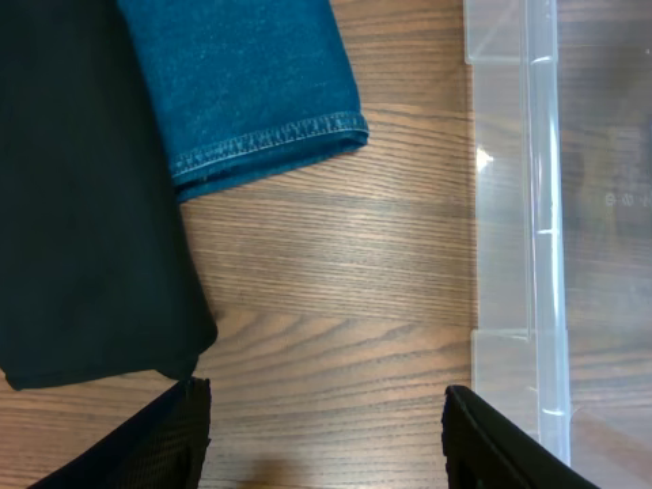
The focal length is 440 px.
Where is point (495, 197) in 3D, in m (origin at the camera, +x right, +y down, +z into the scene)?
(0.128, -0.035, 0.333)

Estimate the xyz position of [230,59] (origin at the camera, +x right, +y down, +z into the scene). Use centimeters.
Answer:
(-5.9, -11.5, 27.3)

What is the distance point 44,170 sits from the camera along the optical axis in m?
0.246

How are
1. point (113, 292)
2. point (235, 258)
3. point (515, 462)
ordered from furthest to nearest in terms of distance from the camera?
point (235, 258)
point (113, 292)
point (515, 462)

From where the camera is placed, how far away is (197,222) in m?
0.320

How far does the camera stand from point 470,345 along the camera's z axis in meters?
0.326

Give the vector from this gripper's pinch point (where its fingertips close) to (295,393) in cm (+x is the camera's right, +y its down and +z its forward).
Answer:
(-2.1, 7.3, 22.2)

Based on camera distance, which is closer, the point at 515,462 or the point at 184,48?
the point at 515,462

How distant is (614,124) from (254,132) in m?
0.278

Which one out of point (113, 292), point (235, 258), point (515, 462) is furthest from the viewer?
point (235, 258)

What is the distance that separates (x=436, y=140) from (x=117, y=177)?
0.730 feet

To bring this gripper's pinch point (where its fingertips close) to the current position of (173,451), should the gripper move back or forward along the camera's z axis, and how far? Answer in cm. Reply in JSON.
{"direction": "back", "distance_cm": 2.0}

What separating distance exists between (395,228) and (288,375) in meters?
0.132

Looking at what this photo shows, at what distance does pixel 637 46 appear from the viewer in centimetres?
34.6

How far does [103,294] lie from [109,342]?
31 millimetres

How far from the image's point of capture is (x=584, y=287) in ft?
1.092

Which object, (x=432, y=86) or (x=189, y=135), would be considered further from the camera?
(x=432, y=86)

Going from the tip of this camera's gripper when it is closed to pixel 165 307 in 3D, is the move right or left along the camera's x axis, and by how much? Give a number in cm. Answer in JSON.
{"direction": "left", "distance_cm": 9.7}

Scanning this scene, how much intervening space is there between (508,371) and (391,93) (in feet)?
0.742

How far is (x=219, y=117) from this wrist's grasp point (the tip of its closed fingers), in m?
0.221

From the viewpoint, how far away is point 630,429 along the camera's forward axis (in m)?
0.328

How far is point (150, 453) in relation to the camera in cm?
6.6

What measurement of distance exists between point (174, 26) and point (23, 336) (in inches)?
8.36

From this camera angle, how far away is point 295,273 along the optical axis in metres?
0.322

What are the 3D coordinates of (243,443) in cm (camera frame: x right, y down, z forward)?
(-5.9, 14.2, 31.3)

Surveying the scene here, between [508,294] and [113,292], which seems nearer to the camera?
[113,292]

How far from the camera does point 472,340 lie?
32.6cm
